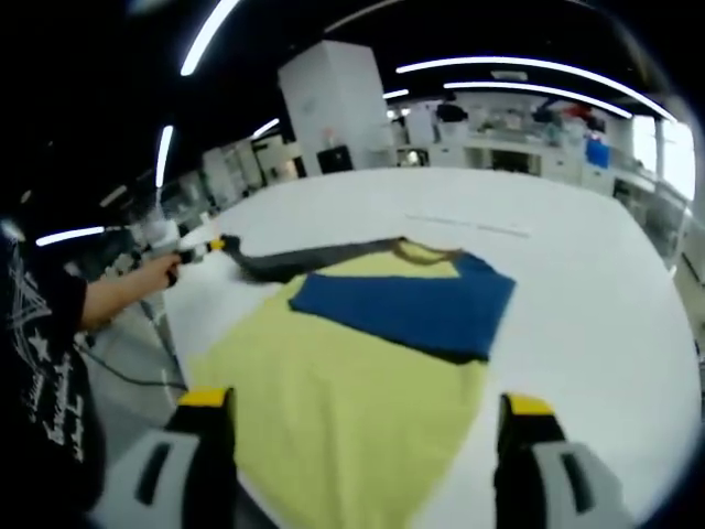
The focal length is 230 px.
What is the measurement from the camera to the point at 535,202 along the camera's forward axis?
1.614 ft

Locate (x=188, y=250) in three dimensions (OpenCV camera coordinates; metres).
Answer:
(-0.365, -0.070, 0.389)

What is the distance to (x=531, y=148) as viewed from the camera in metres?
1.457

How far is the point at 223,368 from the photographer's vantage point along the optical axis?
28.1cm

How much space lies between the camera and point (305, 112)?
2617 mm

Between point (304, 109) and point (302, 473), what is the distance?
12.162 feet

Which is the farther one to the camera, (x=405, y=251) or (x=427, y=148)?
(x=427, y=148)

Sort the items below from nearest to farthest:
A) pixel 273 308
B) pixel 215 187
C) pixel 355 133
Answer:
pixel 273 308, pixel 355 133, pixel 215 187

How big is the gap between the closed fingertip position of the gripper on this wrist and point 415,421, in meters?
0.092

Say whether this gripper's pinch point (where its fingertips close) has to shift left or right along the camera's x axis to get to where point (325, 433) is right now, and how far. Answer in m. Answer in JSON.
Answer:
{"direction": "left", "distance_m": 0.046}

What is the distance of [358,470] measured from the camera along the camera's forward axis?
0.153m

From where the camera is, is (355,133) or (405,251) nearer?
(405,251)

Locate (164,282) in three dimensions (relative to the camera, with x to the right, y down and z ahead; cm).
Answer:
(-38.9, -0.2, 33.7)

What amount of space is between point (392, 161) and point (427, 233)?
103.54 inches

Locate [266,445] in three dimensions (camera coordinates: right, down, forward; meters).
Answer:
(-0.100, 0.170, 0.184)

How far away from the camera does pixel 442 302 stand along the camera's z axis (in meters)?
0.284

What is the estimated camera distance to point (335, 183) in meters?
1.063

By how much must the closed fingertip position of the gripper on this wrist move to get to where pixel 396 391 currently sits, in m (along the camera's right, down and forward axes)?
(0.022, 0.049, 0.078)

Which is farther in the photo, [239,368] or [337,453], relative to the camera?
[239,368]

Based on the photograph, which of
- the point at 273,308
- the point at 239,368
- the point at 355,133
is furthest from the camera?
the point at 355,133

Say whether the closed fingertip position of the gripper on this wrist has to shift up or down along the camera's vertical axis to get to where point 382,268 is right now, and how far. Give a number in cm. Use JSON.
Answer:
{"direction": "up", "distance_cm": 8.0}

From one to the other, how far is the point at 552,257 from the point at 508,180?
1.810ft

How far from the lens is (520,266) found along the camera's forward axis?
31.1cm

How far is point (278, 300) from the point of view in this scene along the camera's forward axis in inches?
14.63

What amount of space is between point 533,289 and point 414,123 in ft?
8.036

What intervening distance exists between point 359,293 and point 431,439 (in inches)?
8.56

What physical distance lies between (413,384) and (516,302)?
0.177m
